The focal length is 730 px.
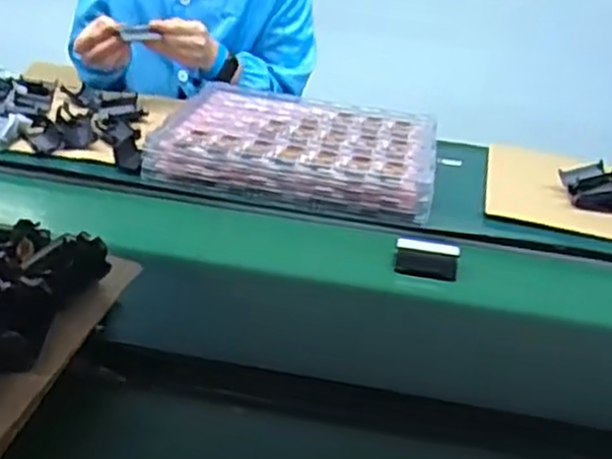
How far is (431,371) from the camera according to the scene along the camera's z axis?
31.62 inches

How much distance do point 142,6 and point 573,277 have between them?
0.904 meters

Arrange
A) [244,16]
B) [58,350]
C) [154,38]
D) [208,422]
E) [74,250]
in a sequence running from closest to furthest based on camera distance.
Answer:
[58,350], [74,250], [208,422], [154,38], [244,16]

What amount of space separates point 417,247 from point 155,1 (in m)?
0.773

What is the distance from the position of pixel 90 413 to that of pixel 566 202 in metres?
0.696

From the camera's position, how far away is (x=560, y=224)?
0.968 meters

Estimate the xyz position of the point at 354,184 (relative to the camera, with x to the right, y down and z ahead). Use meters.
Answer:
(0.059, -0.055, 0.900)

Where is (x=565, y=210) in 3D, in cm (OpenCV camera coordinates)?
(34.9, -2.5, 100.0)

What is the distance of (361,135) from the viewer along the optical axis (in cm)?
104.5

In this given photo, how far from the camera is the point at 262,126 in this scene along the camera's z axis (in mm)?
1036

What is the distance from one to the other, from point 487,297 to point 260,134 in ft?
1.258

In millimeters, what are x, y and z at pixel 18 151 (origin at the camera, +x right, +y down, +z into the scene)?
(-379, -102, 955)

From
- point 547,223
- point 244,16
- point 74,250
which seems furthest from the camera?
point 244,16

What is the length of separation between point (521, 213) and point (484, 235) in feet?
0.270

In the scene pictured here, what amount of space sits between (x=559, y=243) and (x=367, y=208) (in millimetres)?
238

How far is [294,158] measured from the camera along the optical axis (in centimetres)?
93.9

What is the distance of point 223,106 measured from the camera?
3.568 ft

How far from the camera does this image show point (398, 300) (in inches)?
32.18

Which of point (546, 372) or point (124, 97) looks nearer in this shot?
point (546, 372)

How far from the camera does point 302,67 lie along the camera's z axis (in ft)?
4.506

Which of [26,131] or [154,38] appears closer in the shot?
[26,131]

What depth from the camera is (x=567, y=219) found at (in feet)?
3.209

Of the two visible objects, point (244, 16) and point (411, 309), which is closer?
point (411, 309)
